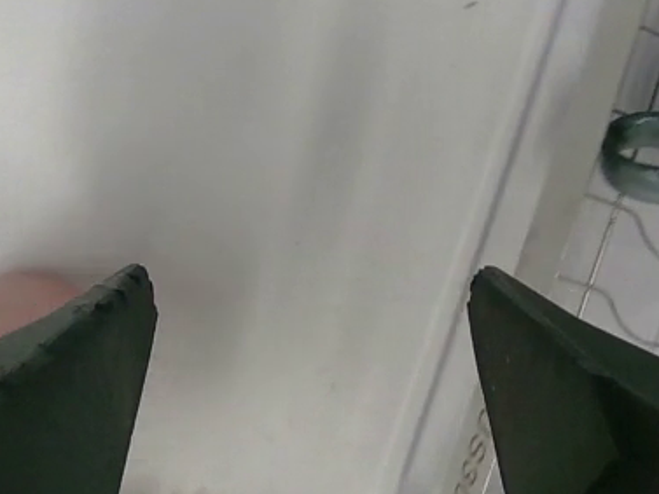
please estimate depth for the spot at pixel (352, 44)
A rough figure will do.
It's 12 inches away.
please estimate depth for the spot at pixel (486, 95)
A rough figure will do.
It's 13 inches away.
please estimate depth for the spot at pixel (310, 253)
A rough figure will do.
It's 13 inches away.
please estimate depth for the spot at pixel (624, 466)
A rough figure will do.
It's 3 inches away.
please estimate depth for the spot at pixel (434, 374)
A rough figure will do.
It's 14 inches away.
